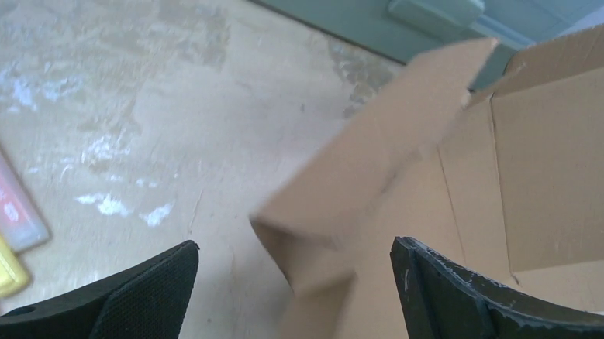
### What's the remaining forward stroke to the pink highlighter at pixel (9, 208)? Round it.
7 cm

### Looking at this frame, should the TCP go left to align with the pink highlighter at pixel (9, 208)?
Yes

